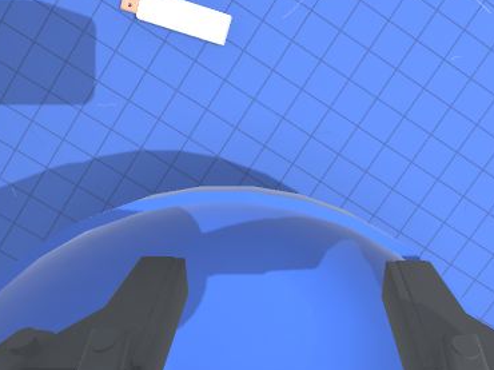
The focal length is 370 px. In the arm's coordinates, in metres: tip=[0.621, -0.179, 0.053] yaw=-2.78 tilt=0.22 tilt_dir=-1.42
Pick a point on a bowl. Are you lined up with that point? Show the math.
Bowl: at (242, 281)
Where the gripper would land: (280, 218)
Offset right in the image ≈ -0.016 m
Offset up in the image ≈ -0.034 m
Image right, in the arm's axes = (cos(yaw), sin(yaw)) = (cos(-2.78), sin(-2.78)) = (-0.935, -0.354)
Image up, in the arm's axes = (-sin(yaw), cos(yaw)) = (0.354, -0.935)
Move = offset right * image right + offset up * image up = -0.016 * (-0.935, -0.354) + (-0.034) * (0.354, -0.935) = (0.003, 0.037) m
Target = tip + move = (0.621, -0.179) + (0.003, 0.037) = (0.624, -0.142) m
Distance to move = sqrt(0.003^2 + 0.037^2) = 0.037 m
Lined up (within 0.02 m)? 0.037 >= 0.02, so no
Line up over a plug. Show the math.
Plug: at (176, 15)
Where the gripper would land: (280, 218)
Offset right in the image ≈ -0.039 m
Offset up in the image ≈ 0.074 m
Image right, in the arm's axes = (cos(yaw), sin(yaw)) = (cos(-2.78), sin(-2.78)) = (-0.935, -0.354)
Image up, in the arm's axes = (-sin(yaw), cos(yaw)) = (0.354, -0.935)
Move = offset right * image right + offset up * image up = -0.039 * (-0.935, -0.354) + 0.074 * (0.354, -0.935) = (0.063, -0.055) m
Target = tip + move = (0.621, -0.179) + (0.063, -0.055) = (0.684, -0.234) m
Distance to move = sqrt(0.063^2 + (-0.055)^2) = 0.084 m
Lined up already (within 0.02 m)? 0.084 >= 0.02, so no
